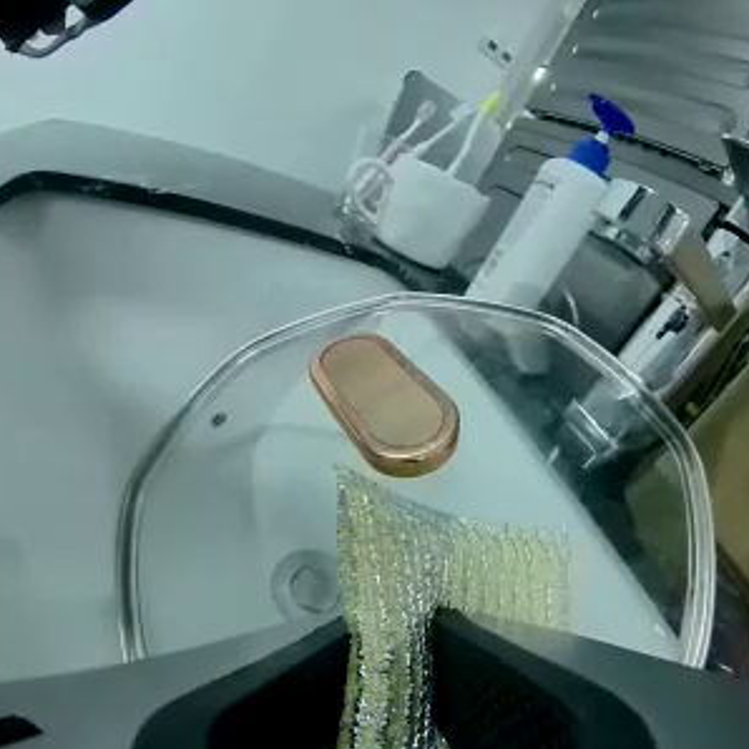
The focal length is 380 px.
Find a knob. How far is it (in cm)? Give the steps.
Position in the image: (385, 405)
Opposite edges: (347, 432), (426, 374)
Size in pixels = sqrt((426 - 347)^2 + (432 - 374)^2) = 98 px
Real size: about 3.6 cm
Distance from the camera = focal length * real size / size in pixels = 380 * 3.6 / 98 = 14.0 cm
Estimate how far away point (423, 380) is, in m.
0.139
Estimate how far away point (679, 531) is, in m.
0.179
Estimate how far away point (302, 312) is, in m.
0.302
